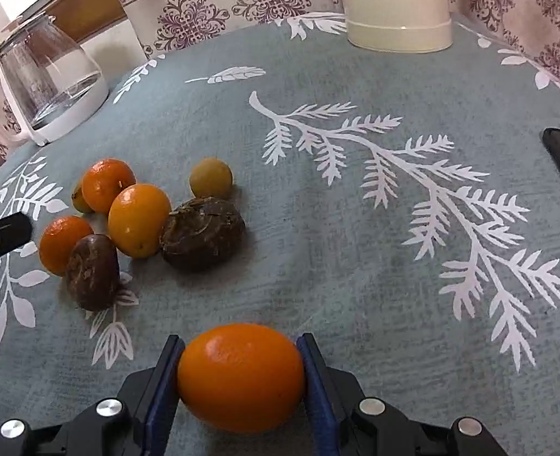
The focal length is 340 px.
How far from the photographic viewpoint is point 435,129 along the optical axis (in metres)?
0.195

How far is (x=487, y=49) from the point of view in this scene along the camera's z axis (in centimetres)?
26.7

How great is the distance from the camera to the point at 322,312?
133mm

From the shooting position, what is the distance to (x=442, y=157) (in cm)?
17.6

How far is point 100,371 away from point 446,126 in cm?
24.6

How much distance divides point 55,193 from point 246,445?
29.5 centimetres

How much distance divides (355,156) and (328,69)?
143mm

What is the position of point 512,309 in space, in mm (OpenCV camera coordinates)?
(96, 30, 110)

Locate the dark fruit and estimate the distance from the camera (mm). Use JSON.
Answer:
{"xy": [202, 233], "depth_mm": 154}

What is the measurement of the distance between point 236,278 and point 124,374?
0.070m

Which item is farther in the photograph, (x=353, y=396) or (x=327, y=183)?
(x=327, y=183)

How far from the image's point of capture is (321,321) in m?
0.130

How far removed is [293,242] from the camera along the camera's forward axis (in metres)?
0.161

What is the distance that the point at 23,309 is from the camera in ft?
0.587

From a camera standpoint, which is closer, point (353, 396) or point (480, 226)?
point (353, 396)

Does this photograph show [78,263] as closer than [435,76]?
Yes

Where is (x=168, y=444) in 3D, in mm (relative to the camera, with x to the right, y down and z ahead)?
(-42, 84, 106)

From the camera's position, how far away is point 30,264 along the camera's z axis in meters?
0.212
